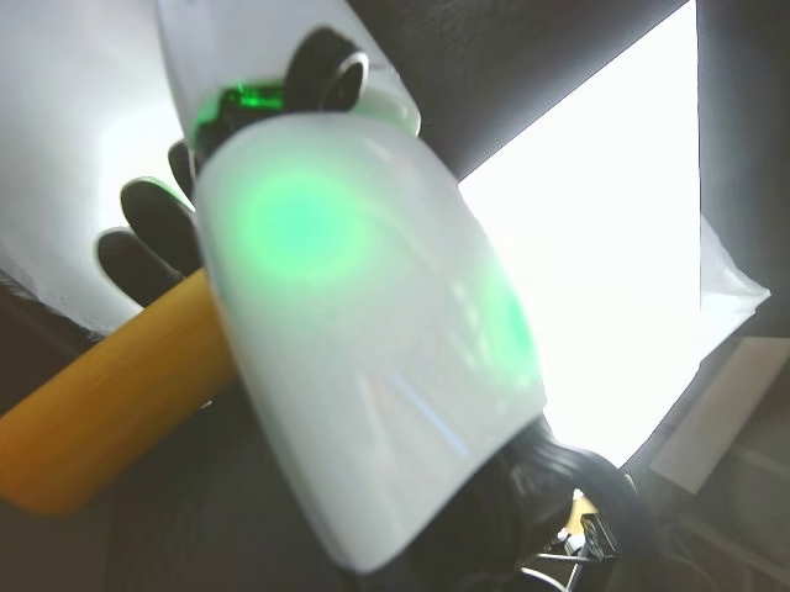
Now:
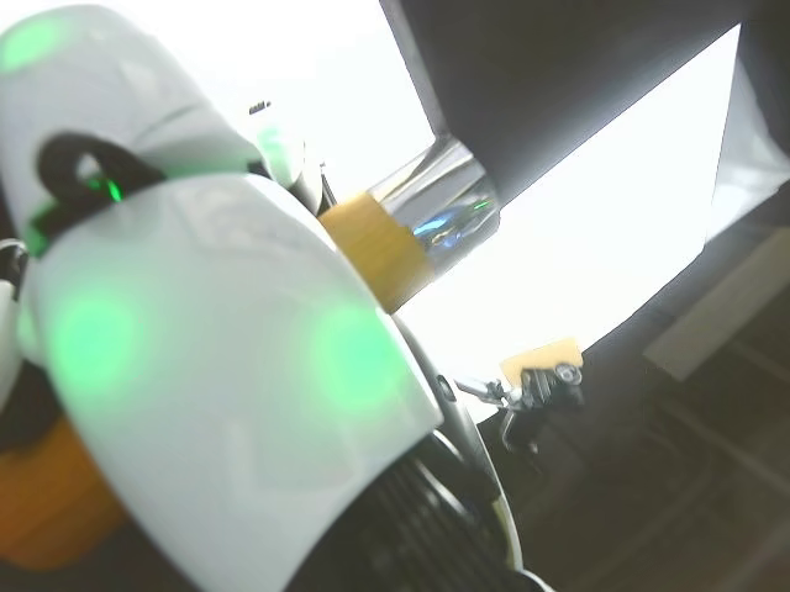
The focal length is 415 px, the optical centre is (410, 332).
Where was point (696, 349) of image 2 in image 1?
[703, 456]
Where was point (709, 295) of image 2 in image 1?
[702, 400]
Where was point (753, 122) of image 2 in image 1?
[720, 260]
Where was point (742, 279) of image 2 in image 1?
[729, 382]
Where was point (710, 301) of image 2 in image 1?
[705, 406]
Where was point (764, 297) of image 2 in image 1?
[755, 399]
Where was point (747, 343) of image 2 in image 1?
[752, 446]
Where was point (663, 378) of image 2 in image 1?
[677, 489]
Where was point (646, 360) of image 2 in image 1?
[655, 472]
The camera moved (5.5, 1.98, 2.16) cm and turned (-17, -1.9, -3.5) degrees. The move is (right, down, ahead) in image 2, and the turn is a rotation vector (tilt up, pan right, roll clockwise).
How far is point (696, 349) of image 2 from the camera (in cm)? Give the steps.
Match in image 1: (703, 456)
Lens distortion: too large to triangulate
Estimated depth ≈ 176.3 cm
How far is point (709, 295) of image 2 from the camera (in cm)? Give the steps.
Match in image 1: (702, 400)
Lens distortion: too large to triangulate
Estimated depth ≈ 175.9 cm
